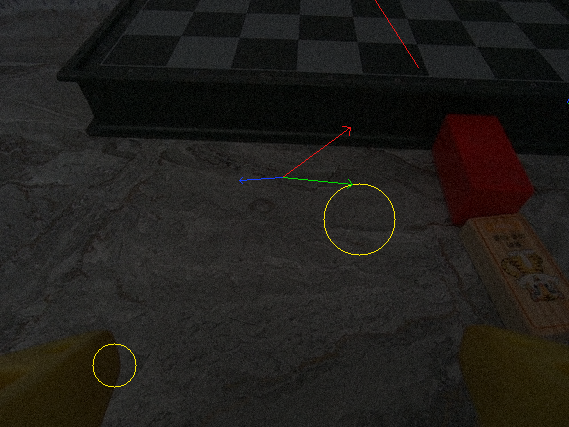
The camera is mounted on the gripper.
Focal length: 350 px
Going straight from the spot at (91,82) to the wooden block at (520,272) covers 10 inches.
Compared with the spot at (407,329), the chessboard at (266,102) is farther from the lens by 2 inches.
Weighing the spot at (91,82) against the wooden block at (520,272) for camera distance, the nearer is the wooden block at (520,272).
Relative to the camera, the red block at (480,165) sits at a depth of 7 inches.
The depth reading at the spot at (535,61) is 9 inches.
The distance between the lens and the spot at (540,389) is 3 inches.
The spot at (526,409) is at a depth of 3 inches.
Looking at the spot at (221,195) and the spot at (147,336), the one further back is the spot at (221,195).
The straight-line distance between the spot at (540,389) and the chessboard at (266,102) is 7 inches.
